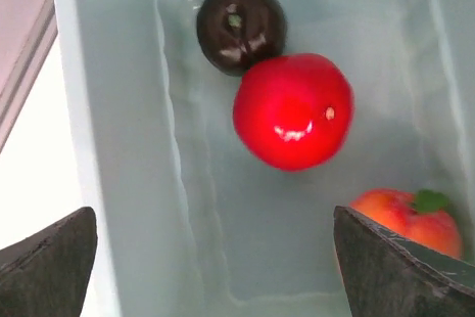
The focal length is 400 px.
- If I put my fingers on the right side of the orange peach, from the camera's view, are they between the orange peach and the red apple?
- No
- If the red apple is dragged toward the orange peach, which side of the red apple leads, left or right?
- Right
